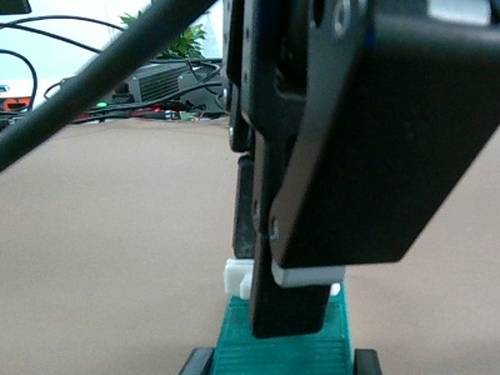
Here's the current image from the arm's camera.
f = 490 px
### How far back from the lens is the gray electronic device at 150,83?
About 73.2 cm from the camera.

